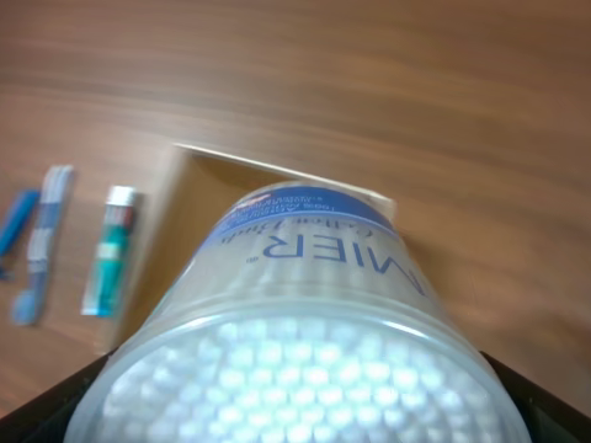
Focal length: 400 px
In terms of distance to the camera, between the surface at x=554, y=166 and the surface at x=202, y=142 the larger belongs to the surface at x=202, y=142.
Seen from the camera, the surface at x=387, y=59 lies at a depth of 437 millimeters.
The surface at x=478, y=64 sits 414 millimeters from the camera.
The photo places the surface at x=525, y=62 at a depth of 404 millimeters.
From the viewpoint of this photo, the surface at x=67, y=353 is 439 millimeters away.
A string stretched from the surface at x=554, y=166 to the surface at x=442, y=140 would measure 108 millimeters.
The distance from the camera to the surface at x=442, y=140 comes out to 404 millimeters.
